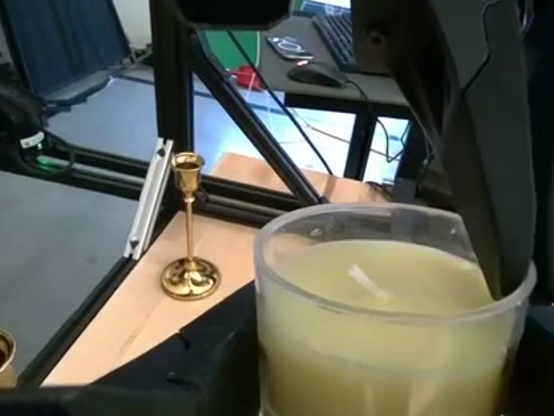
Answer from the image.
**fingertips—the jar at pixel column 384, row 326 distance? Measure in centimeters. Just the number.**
4.6

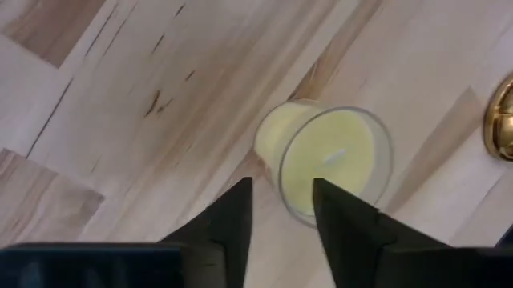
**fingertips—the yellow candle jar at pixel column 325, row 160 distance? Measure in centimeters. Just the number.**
2.2

